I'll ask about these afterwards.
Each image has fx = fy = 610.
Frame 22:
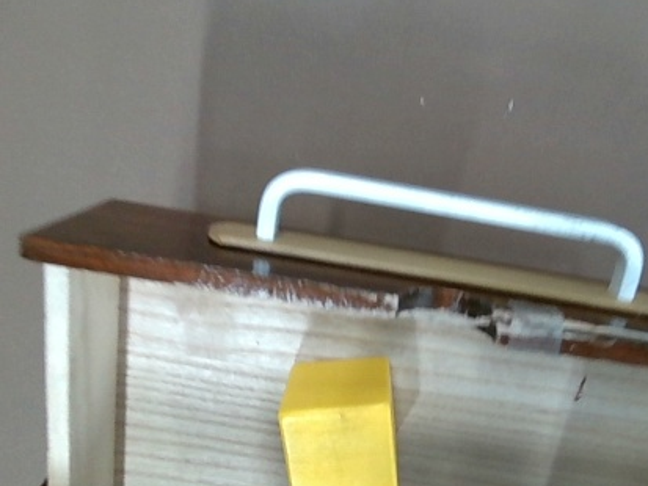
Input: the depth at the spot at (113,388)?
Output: 316 mm
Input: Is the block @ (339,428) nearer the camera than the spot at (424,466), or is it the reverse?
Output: The block @ (339,428)
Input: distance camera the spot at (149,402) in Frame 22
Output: 321 mm
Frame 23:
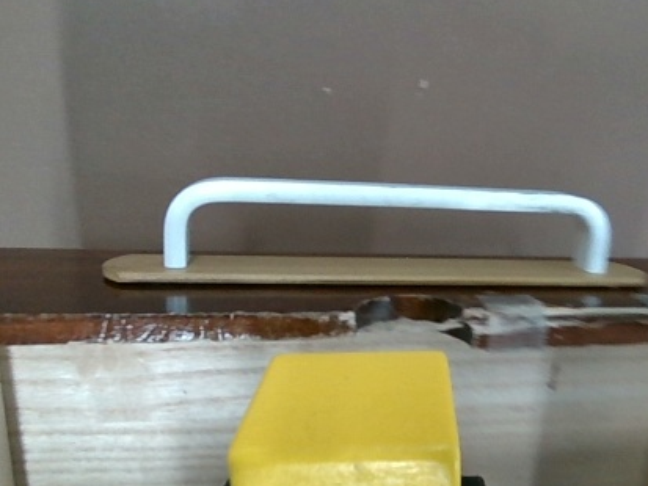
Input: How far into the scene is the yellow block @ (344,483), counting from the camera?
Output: 128 mm
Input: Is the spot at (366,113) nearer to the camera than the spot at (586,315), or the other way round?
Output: The spot at (586,315)
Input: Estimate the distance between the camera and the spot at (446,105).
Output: 354 mm
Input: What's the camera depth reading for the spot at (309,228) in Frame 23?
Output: 367 mm
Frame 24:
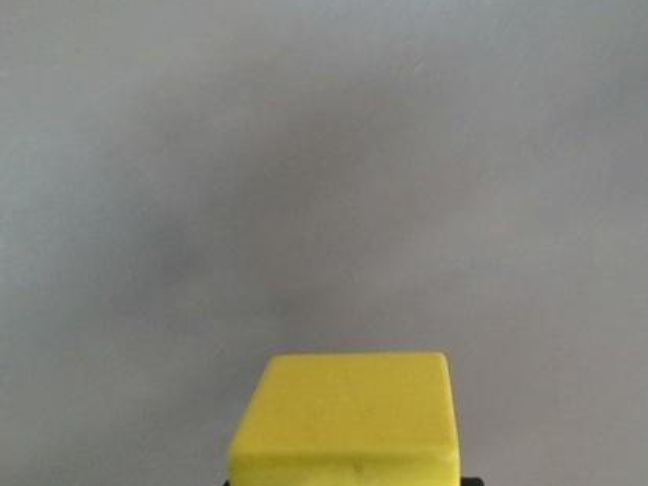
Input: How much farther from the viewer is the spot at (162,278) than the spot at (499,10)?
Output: 57 mm
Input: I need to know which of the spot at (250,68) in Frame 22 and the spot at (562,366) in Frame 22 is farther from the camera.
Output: The spot at (250,68) in Frame 22
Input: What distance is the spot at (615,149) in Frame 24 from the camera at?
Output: 289 mm
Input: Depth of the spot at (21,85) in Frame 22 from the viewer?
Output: 405 mm
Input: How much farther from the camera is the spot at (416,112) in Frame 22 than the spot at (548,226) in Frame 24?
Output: 78 mm
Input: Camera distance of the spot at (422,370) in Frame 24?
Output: 161 mm
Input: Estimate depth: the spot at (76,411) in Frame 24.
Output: 363 mm
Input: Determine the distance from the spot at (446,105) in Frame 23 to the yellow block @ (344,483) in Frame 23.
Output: 270 mm
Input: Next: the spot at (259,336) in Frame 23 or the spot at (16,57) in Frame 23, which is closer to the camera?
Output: The spot at (259,336) in Frame 23
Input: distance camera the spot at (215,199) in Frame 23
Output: 211 mm
